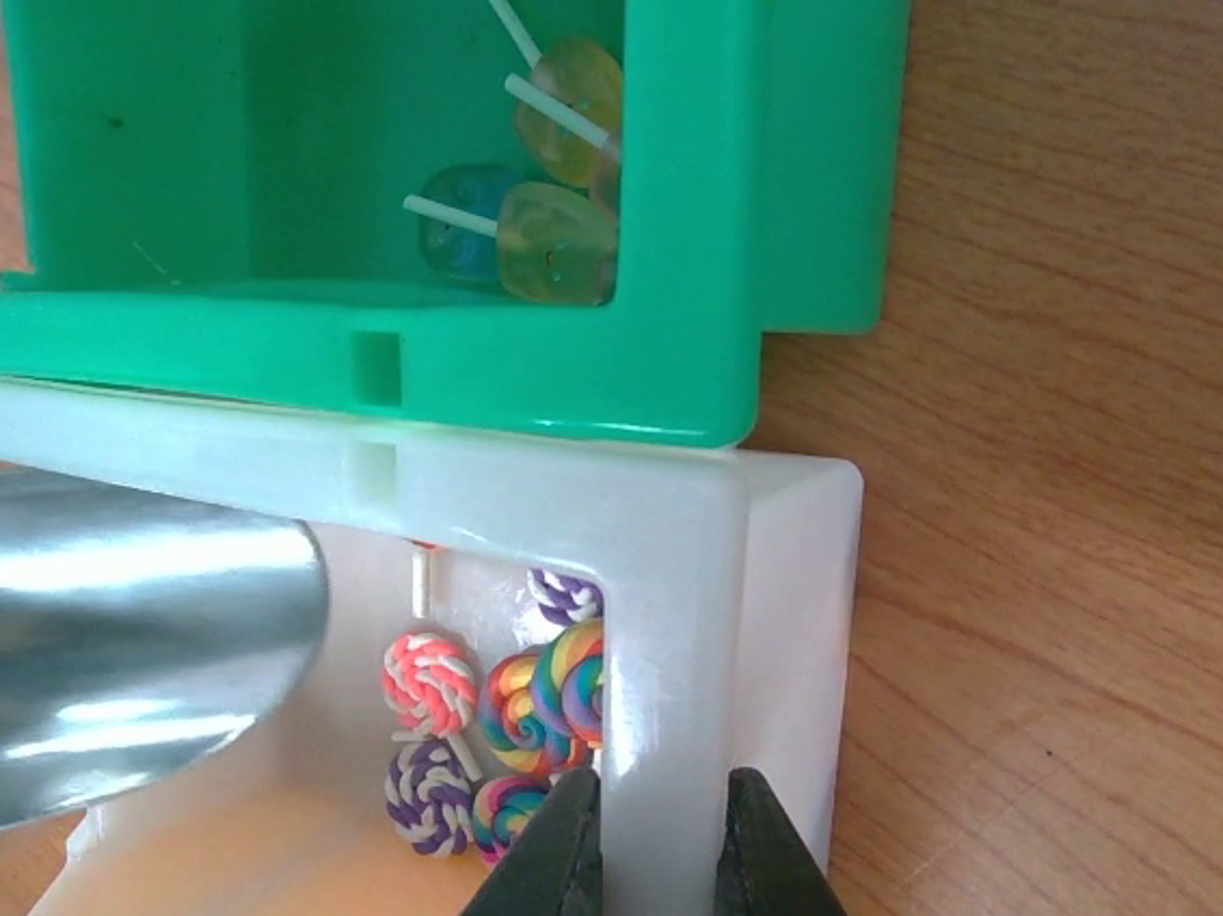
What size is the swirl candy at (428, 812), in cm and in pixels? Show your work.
Physical size ~ 2.7 cm
Endpoints: (428, 739), (428, 854)
Apparent size = 854 - 739 = 115 px
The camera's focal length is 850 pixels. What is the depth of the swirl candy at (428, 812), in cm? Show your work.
Distance = focal length * physical size / apparent size = 850 * 2.7 / 115 = 20.0 cm
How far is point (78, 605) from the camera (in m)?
0.137
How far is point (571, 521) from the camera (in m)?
0.075
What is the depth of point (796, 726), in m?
0.117
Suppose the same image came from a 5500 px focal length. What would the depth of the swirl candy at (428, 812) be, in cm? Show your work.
Distance = focal length * physical size / apparent size = 5500 * 2.7 / 115 = 129.1 cm
